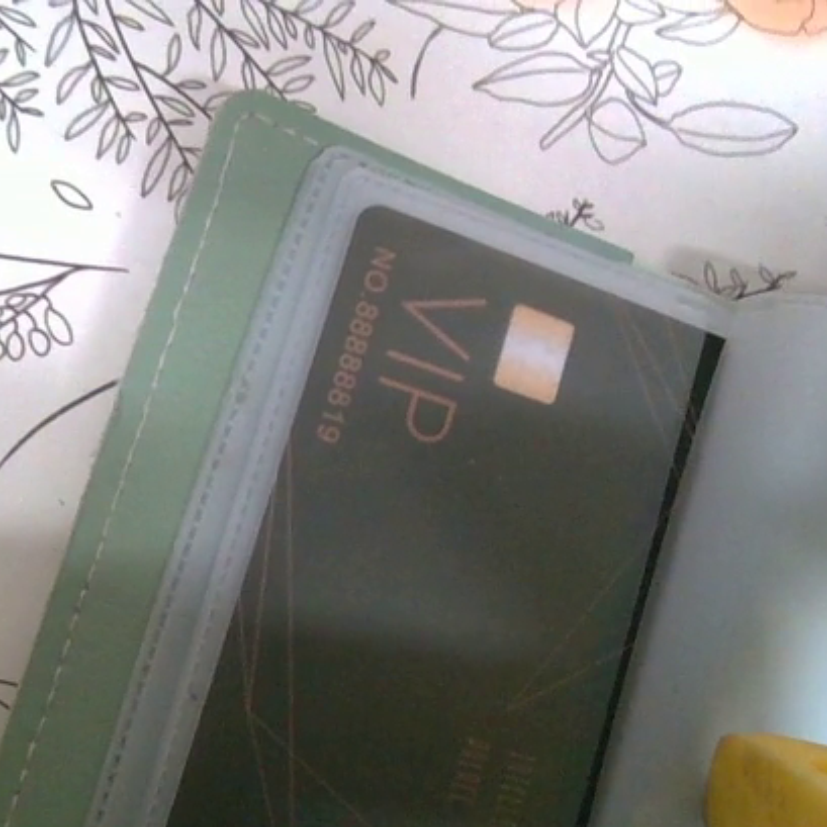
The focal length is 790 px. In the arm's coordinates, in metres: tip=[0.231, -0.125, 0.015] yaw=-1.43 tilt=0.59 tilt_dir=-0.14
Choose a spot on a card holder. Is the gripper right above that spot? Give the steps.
Card holder: at (136, 607)
Where the gripper would land: (329, 774)
Gap right in the image ~ -0.023 m
Gap up in the image ~ 0.020 m
Image right, in the arm's axes = (cos(yaw), sin(yaw)) = (cos(-1.43), sin(-1.43)) = (0.140, -0.990)
Image up, in the arm's axes = (-sin(yaw), cos(yaw)) = (0.990, 0.140)
Move = gap right * image right + gap up * image up = -0.023 * (0.140, -0.990) + 0.020 * (0.990, 0.140) = (0.017, 0.026) m
Target = tip + move = (0.231, -0.125) + (0.017, 0.026) = (0.248, -0.099) m
Distance to move = sqrt(0.017**2 + 0.026**2) = 0.031 m
Lined up (within 0.02 m)? 0.031 >= 0.02, so no
